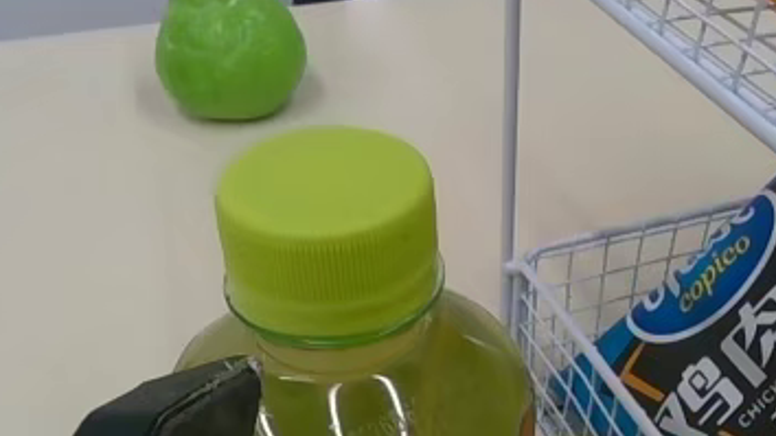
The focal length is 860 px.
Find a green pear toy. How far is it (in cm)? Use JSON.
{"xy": [229, 58], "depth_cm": 42.1}
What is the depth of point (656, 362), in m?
0.228
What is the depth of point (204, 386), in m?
0.089
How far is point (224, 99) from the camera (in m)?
0.429
